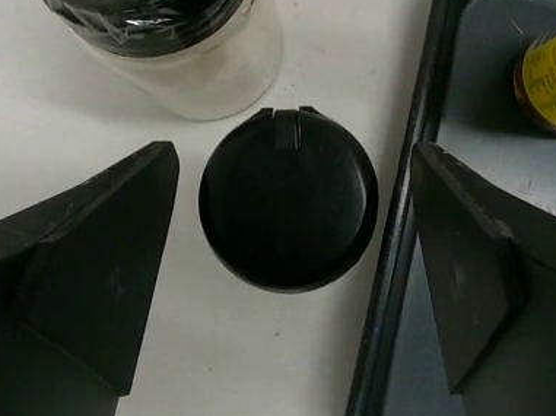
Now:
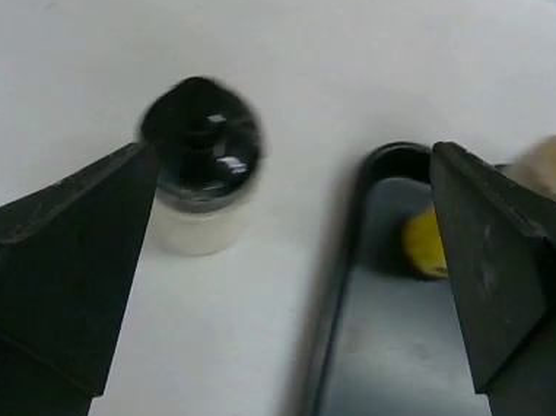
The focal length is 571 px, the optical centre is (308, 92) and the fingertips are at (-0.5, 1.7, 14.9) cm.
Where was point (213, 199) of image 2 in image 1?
[162, 27]
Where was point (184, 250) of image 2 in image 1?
[187, 115]
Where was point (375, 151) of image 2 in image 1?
out of view
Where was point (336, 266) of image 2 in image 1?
[409, 130]
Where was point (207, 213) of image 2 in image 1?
[174, 54]
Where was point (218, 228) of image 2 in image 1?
[208, 77]
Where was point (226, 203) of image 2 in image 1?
[202, 34]
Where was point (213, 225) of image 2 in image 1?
[197, 73]
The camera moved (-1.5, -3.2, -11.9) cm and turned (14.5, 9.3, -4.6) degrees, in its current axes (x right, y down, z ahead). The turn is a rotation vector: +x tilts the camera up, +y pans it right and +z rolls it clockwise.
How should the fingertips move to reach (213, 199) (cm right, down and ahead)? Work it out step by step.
Same point in image 1: (162, 27)
Lens distortion: small
Without the rotation = (162, 27) rotated by (-14.5, -9.3, 4.6) degrees = (58, 157)
Shift in x = 58 - 213 = -155 px
Pixels from centre = 58 - 308 = -250 px
Depth = (focal length · move right - pixels from centre · move ahead) / shift = (571 · (-1.5) - (-250) · (-11.9)) / (-155) = (-856.5 - 2975) / (-155) = -3831.5 / (-155) = 24.7 cm
Right of the camera = (x - centre x) · depth / focal length = (213 - 308) · 24.7 / 571 = -4.1 cm
Down from the camera = (y - centre y) · depth / focal length = (199 - 92) · 24.7 / 571 = 4.6 cm
Offset = (right, down, depth) - fingertips = (-4.1, 4.6, 24.7) - (-0.5, 1.7, 14.9) = (-3.6, 2.9, 9.8) cm
Between the fingers? no
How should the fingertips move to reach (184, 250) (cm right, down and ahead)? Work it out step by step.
Same point in image 1: (187, 115)
Lens distortion: small
Without the rotation = (187, 115) rotated by (-14.5, -9.3, 4.6) degrees = (70, 255)
Shift in x = 70 - 184 = -114 px
Pixels from centre = 70 - 308 = -238 px
Depth = (focal length · move right - pixels from centre · move ahead) / shift = (571 · (-1.5) - (-238) · (-11.9)) / (-114) = (-856.5 - 2832.2) / (-114) = -3688.7 / (-114) = 32.4 cm
Right of the camera = (x - centre x) · depth / focal length = (184 - 308) · 32.4 / 571 = -7.0 cm
Down from the camera = (y - centre y) · depth / focal length = (250 - 92) · 32.4 / 571 = 9.0 cm
Offset = (right, down, depth) - fingertips = (-7.0, 9.0, 32.4) - (-0.5, 1.7, 14.9) = (-6.5, 7.3, 17.5) cm
Between the fingers? no
